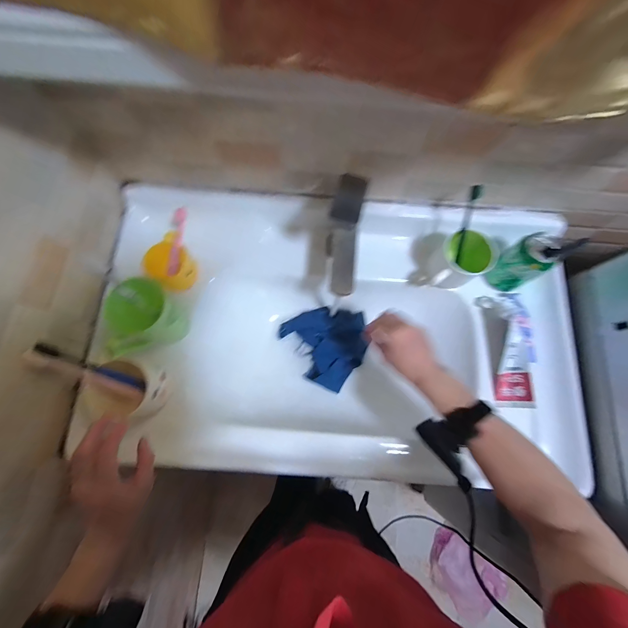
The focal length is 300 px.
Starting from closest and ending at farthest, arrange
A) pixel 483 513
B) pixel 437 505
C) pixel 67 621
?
pixel 67 621 < pixel 483 513 < pixel 437 505

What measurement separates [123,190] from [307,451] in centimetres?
54.1

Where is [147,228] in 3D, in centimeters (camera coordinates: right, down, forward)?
(-29.5, -15.1, 53.3)

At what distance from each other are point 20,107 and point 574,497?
717mm

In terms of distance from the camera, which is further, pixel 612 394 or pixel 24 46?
pixel 612 394

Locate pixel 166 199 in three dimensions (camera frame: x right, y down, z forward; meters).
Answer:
(-0.263, -0.203, 0.533)

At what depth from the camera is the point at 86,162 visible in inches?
17.64

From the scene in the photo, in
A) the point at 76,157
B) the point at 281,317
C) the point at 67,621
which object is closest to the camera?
the point at 67,621

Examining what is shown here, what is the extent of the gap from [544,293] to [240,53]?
60.2 centimetres

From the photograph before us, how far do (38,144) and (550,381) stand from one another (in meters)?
0.823

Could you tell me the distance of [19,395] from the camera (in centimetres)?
36.9

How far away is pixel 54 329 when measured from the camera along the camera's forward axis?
1.368ft

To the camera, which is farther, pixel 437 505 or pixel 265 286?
pixel 437 505

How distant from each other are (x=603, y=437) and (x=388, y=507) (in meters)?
0.945

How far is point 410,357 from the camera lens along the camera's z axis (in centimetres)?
40.3

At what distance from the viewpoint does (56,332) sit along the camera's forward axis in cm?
42.1

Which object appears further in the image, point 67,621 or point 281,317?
point 281,317

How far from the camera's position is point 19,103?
0.341m

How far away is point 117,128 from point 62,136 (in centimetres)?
9.9

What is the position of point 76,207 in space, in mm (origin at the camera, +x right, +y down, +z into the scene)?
(-346, -156, 440)

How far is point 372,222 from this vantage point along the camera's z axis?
56.8cm

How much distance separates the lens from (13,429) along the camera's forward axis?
36.5 cm

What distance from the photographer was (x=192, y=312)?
0.547m
